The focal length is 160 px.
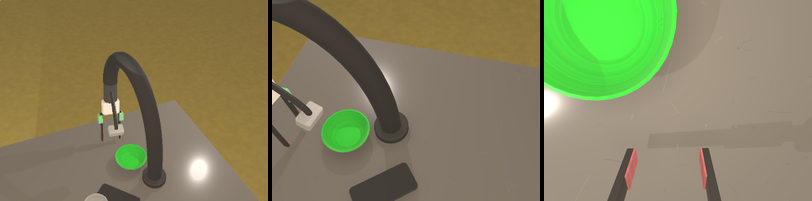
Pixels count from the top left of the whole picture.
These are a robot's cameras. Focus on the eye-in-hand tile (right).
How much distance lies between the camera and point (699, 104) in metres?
0.164

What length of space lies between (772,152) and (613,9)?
22.6cm

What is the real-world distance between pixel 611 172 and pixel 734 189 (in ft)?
0.506

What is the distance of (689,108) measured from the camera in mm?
165

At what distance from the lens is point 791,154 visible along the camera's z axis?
19.1cm

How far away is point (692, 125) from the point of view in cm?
17.0

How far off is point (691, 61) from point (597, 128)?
0.119m

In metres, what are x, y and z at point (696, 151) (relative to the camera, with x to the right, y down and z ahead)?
(0.022, 0.058, 0.180)

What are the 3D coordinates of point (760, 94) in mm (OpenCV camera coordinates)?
(88, -6, 166)

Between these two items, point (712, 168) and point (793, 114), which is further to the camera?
point (793, 114)

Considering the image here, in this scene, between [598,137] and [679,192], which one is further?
[679,192]

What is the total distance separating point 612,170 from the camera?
0.588ft

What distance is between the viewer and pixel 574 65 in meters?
0.133

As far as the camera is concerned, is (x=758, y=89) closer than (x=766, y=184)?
Yes

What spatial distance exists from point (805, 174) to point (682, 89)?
0.650 ft

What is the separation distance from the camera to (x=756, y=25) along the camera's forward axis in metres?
0.146

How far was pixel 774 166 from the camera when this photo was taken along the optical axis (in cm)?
19.4
